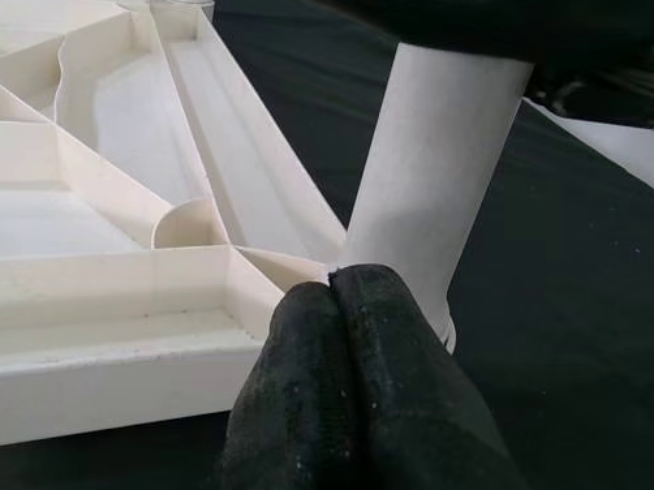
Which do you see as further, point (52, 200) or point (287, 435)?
point (52, 200)

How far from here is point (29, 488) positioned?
149 millimetres

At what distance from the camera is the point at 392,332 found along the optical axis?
0.07m

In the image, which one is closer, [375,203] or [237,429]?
[237,429]

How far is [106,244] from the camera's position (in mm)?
233

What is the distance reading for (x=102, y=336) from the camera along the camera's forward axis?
182 mm

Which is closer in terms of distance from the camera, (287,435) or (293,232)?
(287,435)

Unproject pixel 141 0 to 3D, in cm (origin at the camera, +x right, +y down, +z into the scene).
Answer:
(-17.5, -23.0, 49.2)

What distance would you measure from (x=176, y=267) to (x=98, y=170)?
0.09 meters

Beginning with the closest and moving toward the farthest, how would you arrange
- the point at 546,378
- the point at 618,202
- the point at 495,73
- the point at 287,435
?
the point at 287,435 < the point at 495,73 < the point at 546,378 < the point at 618,202

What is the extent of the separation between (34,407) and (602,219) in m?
0.34

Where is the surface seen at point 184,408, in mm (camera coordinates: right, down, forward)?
(-44, 51, 164)

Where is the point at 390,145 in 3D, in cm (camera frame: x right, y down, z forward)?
(1.7, -2.6, 14.1)

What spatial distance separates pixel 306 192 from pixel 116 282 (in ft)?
0.35

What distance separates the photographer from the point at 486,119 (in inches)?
5.09

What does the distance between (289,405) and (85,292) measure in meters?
0.14

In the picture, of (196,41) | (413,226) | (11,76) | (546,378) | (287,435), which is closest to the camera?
(287,435)

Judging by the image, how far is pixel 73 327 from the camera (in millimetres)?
182

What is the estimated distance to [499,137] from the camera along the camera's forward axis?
0.14 meters

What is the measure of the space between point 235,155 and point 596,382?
0.22 m

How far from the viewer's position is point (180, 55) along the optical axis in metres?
0.46

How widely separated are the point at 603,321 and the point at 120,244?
0.23 meters

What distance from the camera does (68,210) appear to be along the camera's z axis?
251 millimetres
